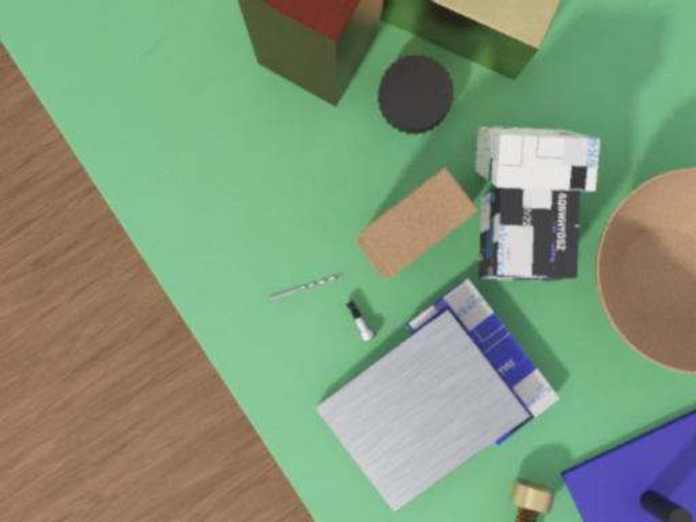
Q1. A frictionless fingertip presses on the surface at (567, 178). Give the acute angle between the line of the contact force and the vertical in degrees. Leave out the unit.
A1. 14

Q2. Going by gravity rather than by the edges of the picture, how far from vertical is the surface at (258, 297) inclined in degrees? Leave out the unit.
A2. 90

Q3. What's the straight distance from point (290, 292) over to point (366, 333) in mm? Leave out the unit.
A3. 62

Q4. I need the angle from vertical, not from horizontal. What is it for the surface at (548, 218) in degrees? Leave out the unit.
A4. 90

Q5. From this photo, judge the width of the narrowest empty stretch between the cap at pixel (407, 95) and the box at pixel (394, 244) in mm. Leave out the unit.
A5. 38

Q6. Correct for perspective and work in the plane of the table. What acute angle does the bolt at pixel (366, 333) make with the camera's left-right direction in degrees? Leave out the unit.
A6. 60

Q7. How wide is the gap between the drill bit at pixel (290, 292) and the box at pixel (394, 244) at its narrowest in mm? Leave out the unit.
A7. 23

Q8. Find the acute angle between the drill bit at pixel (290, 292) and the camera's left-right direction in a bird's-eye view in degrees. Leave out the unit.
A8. 18

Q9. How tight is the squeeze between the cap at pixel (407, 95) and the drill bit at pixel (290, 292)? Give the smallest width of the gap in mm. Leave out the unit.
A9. 112

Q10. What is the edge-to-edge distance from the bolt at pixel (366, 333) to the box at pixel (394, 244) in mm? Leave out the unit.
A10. 26

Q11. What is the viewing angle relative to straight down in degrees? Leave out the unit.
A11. 3

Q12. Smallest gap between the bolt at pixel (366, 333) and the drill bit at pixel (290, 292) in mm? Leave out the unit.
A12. 17

